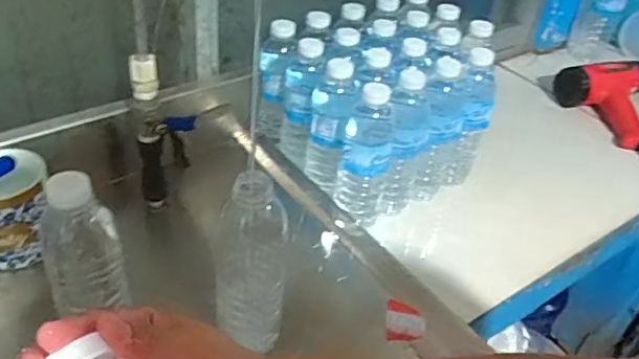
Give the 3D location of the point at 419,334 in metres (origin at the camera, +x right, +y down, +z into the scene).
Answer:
(0.103, 0.160, 0.608)

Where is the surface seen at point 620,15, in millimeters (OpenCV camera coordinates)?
(589, -322, 1157)

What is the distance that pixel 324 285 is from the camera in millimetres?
660

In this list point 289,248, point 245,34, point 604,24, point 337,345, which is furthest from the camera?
point 604,24

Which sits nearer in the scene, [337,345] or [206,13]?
[337,345]

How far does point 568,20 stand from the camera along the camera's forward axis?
119.3 centimetres

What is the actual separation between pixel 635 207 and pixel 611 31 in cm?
36.2

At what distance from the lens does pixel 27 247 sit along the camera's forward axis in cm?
59.8

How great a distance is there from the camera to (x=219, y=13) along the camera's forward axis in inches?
30.19

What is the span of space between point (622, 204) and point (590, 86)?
0.823 feet

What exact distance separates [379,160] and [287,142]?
0.170 metres

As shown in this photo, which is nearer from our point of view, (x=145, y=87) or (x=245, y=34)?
(x=145, y=87)

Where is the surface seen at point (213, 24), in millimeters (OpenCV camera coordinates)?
(-138, -200, 747)

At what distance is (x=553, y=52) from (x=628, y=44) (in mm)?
162

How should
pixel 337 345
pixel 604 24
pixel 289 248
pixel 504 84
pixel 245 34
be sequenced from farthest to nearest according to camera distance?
1. pixel 604 24
2. pixel 504 84
3. pixel 245 34
4. pixel 289 248
5. pixel 337 345

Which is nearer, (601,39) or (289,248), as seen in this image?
(289,248)

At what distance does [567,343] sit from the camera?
5.100ft

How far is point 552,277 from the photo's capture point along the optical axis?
760 mm

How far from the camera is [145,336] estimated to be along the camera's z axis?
0.284 m

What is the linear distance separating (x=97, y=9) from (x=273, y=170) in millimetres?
299

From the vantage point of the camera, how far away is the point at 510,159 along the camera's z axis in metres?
1.122

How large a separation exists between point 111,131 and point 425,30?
464mm

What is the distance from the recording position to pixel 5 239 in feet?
1.913
